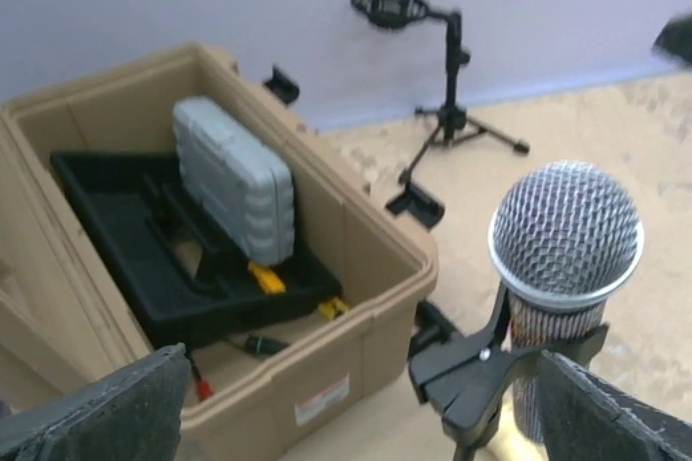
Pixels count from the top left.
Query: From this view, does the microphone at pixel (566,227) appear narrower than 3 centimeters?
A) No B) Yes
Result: A
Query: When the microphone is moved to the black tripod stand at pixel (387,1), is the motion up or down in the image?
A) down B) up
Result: B
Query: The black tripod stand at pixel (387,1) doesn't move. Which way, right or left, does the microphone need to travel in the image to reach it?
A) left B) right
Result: A
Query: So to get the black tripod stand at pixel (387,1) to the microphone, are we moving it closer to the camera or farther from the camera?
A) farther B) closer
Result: B
